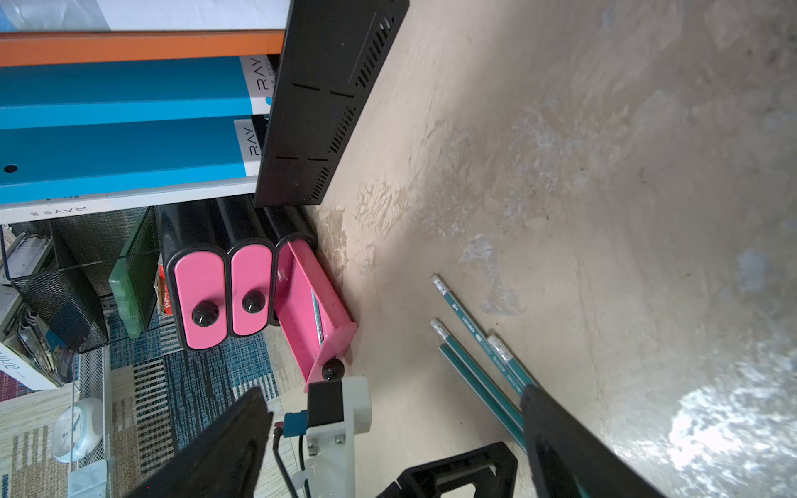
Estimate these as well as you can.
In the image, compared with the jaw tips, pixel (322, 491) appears lower.
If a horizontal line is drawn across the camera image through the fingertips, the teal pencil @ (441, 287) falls above it.
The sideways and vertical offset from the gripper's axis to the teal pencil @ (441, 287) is 4 cm right and 4 cm down.
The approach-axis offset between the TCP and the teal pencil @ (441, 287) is 13 cm.
